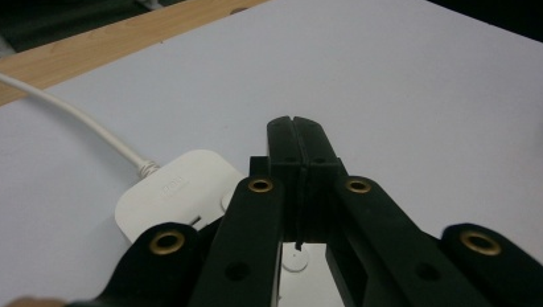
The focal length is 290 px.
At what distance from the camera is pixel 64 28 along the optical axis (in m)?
1.382

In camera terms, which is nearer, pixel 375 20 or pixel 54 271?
pixel 54 271

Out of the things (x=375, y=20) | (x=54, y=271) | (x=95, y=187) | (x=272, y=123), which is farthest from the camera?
(x=375, y=20)

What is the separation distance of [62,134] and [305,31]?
11.00 inches

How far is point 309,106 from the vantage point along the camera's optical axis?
0.264m

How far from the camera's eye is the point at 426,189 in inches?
8.54

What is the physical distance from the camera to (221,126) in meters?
0.236

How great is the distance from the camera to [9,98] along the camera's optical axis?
245 mm

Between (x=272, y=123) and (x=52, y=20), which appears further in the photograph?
(x=52, y=20)

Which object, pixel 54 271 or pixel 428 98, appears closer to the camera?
pixel 54 271

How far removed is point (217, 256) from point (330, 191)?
0.039 meters

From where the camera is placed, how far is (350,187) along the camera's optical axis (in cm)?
8.0

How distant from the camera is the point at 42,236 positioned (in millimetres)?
165

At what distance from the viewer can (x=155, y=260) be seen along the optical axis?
5.7 centimetres

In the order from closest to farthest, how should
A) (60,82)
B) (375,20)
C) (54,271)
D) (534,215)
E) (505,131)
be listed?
(54,271) < (534,215) < (60,82) < (505,131) < (375,20)

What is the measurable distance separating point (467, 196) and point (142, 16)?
407 mm

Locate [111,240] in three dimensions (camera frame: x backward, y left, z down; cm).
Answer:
(-16.7, 9.4, 5.1)

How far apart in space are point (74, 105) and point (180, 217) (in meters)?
0.160

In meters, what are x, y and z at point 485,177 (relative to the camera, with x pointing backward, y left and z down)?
(-0.231, -0.174, 0.020)

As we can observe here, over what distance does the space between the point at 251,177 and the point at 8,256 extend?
0.166 metres

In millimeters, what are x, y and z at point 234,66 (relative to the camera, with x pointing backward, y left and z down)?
(-291, 38, -88)

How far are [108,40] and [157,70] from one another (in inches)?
4.09

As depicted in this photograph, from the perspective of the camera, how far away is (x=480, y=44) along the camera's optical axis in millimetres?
380
